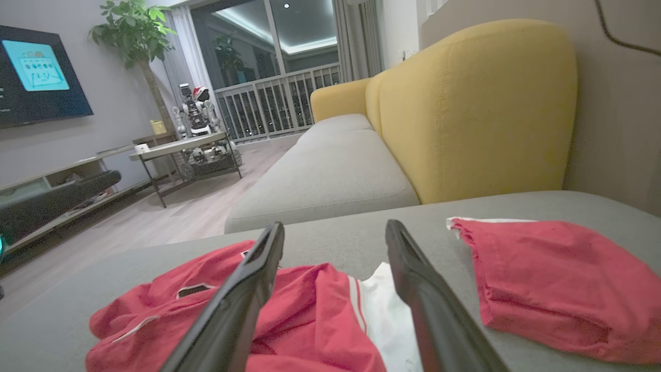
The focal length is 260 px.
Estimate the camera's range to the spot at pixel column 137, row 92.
300cm, roughly.

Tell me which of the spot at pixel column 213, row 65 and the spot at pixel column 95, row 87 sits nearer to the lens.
The spot at pixel column 95, row 87, I think.

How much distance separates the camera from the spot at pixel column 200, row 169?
Roughly 285cm from the viewpoint.

